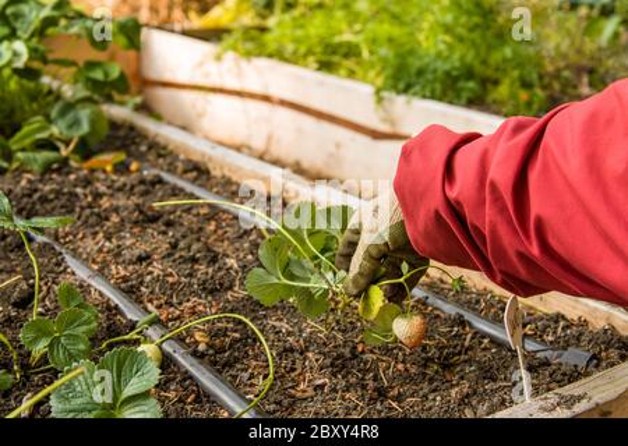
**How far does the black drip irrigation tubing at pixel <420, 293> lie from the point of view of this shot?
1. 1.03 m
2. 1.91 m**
2

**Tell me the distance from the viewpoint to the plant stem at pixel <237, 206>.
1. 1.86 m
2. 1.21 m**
1

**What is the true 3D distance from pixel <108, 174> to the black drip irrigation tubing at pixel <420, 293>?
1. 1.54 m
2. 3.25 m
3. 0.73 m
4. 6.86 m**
3

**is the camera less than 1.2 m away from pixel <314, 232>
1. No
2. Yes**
1

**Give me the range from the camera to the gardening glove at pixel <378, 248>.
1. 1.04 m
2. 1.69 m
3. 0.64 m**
2

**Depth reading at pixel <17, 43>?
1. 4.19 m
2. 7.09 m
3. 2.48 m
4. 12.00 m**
3

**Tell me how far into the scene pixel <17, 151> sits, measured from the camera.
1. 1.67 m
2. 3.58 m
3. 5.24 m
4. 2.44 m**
4

